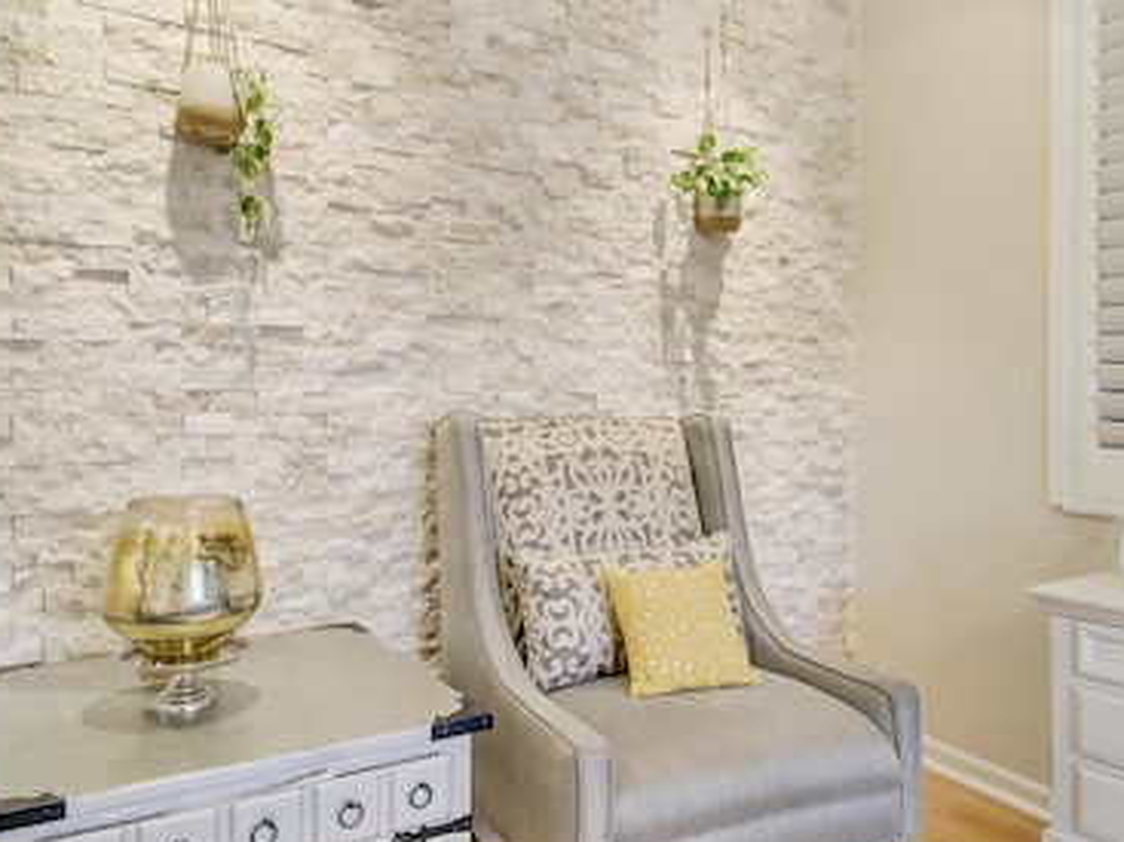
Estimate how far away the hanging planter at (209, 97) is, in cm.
177.9
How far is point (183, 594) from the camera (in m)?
1.451
